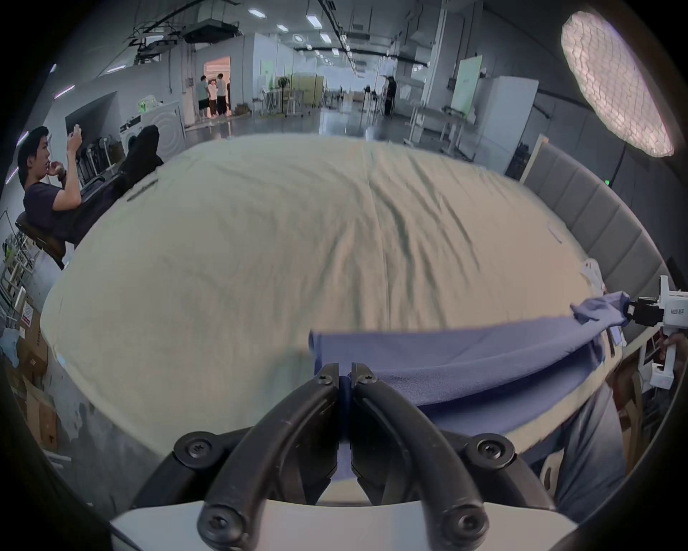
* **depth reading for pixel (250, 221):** 33.6cm.
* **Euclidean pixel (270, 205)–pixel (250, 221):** 5.9cm.
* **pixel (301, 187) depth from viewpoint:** 43.0cm.
